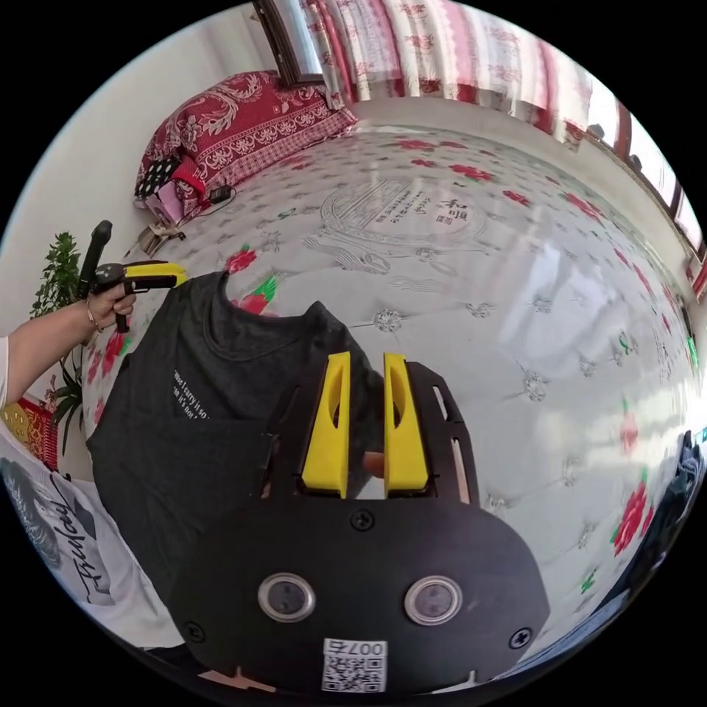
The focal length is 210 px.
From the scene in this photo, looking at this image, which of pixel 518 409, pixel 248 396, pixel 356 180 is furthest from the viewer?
pixel 356 180

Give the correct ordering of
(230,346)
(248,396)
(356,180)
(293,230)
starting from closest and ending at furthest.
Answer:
(248,396)
(230,346)
(293,230)
(356,180)

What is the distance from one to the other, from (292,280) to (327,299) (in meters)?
0.086

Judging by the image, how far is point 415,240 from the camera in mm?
327

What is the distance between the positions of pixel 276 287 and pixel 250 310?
5.8cm

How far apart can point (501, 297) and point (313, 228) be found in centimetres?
38.5

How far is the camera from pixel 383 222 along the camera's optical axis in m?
0.362

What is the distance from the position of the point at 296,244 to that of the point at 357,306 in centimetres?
21.6

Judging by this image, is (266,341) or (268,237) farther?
(268,237)

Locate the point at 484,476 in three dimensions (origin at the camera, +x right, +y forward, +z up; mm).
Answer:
(140, 177, -123)

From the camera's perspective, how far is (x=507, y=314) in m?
0.246

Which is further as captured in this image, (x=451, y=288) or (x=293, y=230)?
(x=293, y=230)

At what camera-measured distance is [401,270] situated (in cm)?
30.0

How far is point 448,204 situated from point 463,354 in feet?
1.309

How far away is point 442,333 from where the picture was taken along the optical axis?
24.9 centimetres

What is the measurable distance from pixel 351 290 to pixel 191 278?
1.413 ft

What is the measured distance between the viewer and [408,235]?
1.099ft

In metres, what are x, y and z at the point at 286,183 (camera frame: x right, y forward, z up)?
(-0.244, 0.551, 0.639)

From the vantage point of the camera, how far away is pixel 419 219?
1.162ft

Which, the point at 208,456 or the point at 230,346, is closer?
the point at 208,456

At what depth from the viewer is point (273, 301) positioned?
0.311 metres

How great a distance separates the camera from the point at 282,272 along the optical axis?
0.338 meters

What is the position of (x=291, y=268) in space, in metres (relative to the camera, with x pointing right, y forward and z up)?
(-0.114, 0.338, 0.167)
